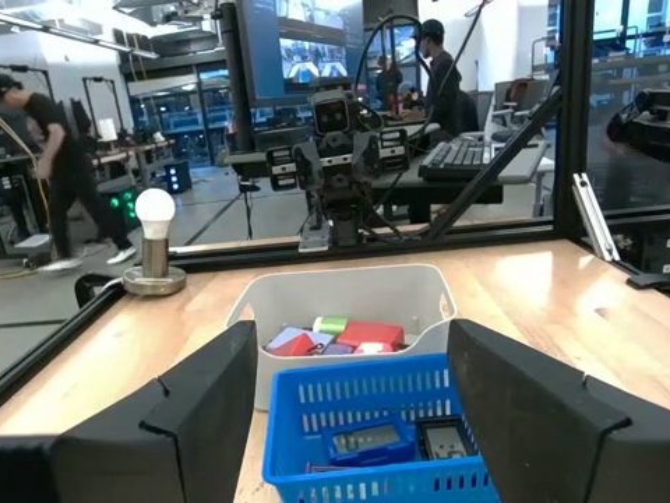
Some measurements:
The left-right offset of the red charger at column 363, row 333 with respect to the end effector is 42 mm right.
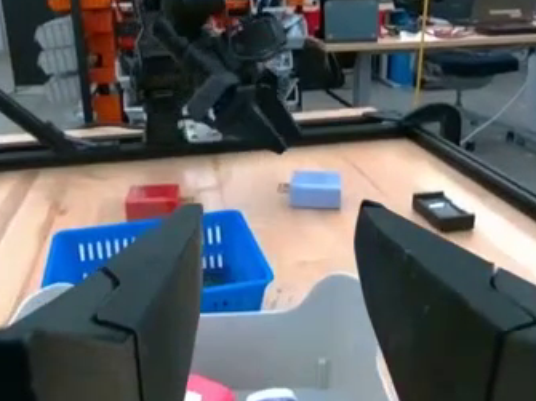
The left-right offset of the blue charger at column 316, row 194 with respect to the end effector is 82 mm right.
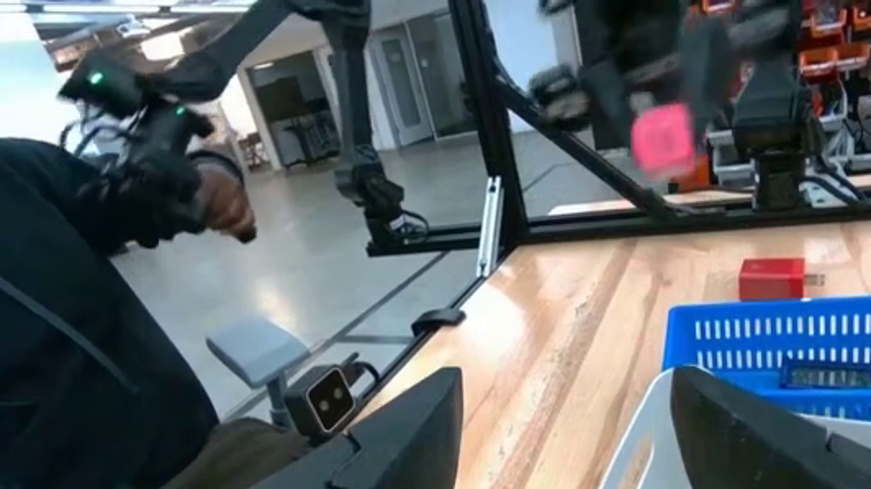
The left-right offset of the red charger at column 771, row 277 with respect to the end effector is 219 mm right.
